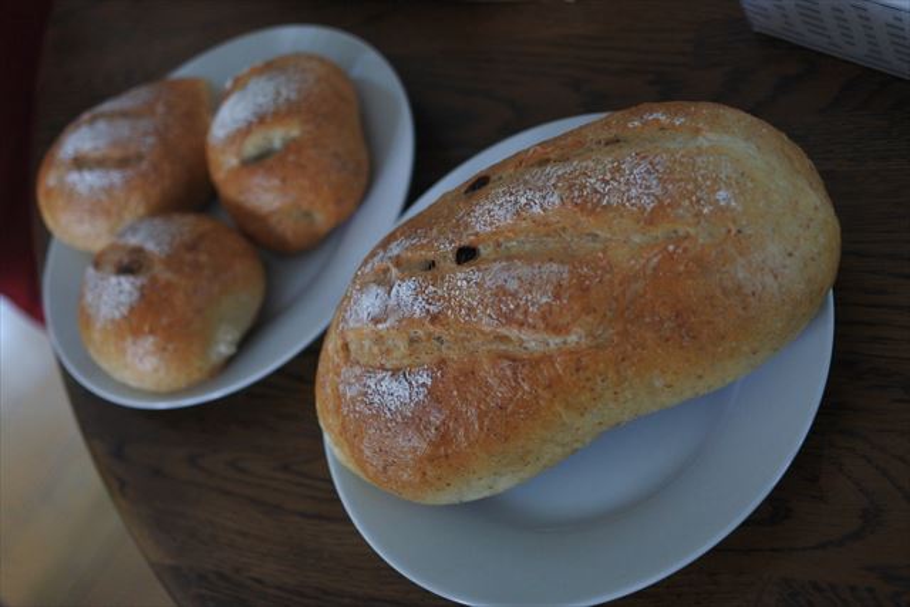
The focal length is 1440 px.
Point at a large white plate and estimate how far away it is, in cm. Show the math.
Position in the image: (287, 276)
Opposite edges: (122, 404), (393, 71)
Size in the image = √((393 - 122)² + (404 - 71)²) = 429 px
Real size ≈ 23.0 cm
Distance from the camera = focal length · real size / size in the image = 1440 · 23.0 / 429 = 77.2 cm
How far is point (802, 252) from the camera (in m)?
0.570
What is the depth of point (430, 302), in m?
0.611
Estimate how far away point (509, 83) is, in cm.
76.0
